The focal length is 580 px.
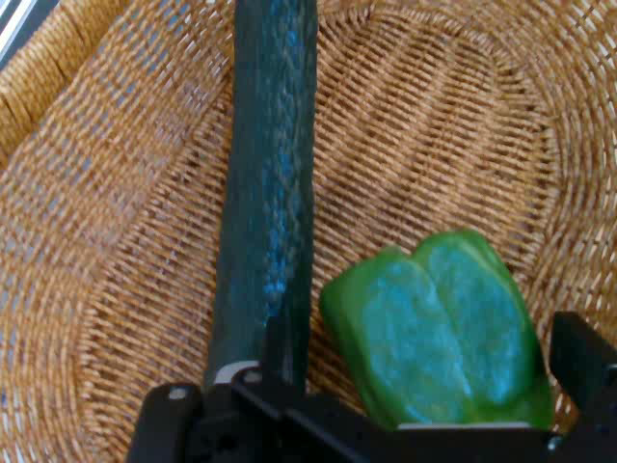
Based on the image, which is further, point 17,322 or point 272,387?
point 17,322

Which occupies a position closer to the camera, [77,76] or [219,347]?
[219,347]

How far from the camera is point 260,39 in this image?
24.3cm

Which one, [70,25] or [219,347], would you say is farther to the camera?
[70,25]

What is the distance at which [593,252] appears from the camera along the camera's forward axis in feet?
0.832

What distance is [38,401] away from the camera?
0.840ft

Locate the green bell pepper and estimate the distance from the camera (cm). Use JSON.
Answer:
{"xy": [443, 333], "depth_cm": 19.1}

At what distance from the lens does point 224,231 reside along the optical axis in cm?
23.9

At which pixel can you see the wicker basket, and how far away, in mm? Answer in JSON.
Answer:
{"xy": [126, 242], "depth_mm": 284}

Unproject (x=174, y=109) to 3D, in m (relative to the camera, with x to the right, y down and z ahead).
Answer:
(-0.069, -0.063, 0.301)

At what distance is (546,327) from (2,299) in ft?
0.780

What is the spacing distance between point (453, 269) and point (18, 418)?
19.2cm

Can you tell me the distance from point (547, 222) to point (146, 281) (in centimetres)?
18.8

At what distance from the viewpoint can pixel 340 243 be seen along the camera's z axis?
275 millimetres

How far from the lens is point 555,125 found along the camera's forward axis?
0.285 m

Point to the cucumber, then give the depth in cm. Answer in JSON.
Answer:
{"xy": [271, 174], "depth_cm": 23.2}

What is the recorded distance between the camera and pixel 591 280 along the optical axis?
24.7cm

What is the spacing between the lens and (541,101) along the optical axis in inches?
11.43

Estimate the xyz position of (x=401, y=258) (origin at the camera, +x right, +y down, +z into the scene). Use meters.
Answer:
(0.032, 0.010, 0.201)
